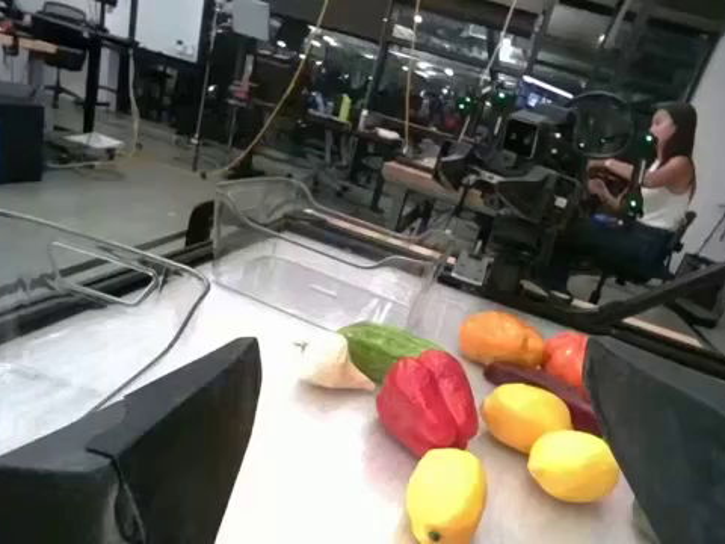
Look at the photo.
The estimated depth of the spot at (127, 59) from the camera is 186.8 inches.
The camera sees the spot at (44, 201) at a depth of 114.4 inches.
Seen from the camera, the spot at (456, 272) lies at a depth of 30.7 inches.
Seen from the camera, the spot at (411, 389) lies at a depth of 14.1 inches.
